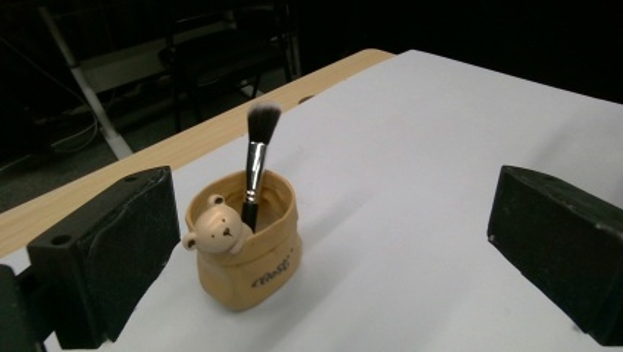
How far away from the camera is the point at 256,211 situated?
0.779ft

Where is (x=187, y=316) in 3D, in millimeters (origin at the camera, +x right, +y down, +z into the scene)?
(-94, 106, 240)

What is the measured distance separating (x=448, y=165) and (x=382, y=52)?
38.3 centimetres

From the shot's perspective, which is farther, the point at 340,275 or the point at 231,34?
the point at 231,34

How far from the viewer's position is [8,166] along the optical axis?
145.6 cm

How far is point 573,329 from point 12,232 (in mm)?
501

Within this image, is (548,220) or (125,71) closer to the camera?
(548,220)

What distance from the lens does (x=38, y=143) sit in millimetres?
1429

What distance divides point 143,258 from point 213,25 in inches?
66.83

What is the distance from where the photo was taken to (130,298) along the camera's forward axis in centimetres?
7.0

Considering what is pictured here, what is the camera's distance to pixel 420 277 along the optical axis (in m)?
0.26

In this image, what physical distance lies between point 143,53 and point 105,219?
1.63 metres

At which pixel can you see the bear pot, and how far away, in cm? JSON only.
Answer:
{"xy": [241, 251], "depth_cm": 20.2}

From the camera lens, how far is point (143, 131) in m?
1.59

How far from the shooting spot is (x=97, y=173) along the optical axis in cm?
38.9

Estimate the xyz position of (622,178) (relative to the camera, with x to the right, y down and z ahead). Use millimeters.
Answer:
(326, 2, 332)

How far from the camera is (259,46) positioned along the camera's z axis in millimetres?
1240

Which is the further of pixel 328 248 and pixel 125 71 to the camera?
pixel 125 71
